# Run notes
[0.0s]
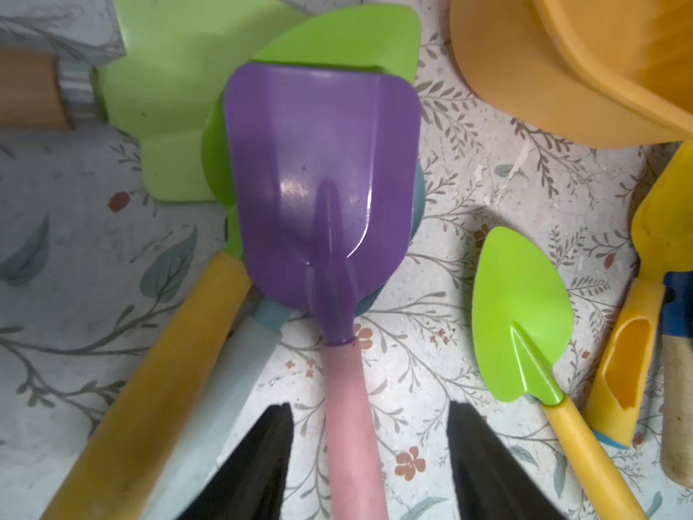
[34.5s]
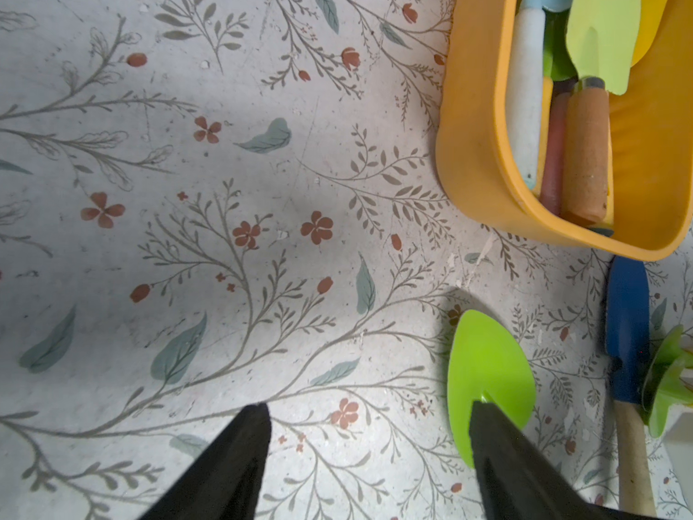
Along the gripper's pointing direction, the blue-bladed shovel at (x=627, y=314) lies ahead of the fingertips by 0.140 m.
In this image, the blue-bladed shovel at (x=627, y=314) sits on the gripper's right.
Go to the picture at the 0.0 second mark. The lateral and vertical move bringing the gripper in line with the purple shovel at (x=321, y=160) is 0.014 m to the left and 0.065 m up.
